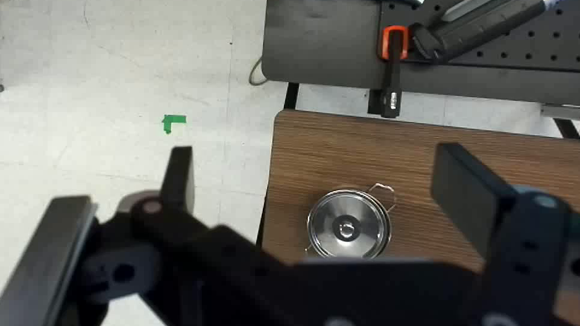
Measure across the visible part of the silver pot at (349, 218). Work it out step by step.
Actual span ≈ 10.7 cm
Edges: (307, 218), (390, 221)
Span in the image = √((390 − 307)² + (221 − 218)²) = 83 px
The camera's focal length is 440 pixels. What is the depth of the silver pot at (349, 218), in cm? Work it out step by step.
Distance = focal length × actual span / span in the image = 440 × 10.7 / 83 = 56.7 cm
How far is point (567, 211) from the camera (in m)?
0.11
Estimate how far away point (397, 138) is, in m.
0.60
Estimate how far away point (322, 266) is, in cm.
9.5
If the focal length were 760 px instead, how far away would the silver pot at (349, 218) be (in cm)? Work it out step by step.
Distance = focal length × actual span / span in the image = 760 × 10.7 / 83 = 98.0 cm
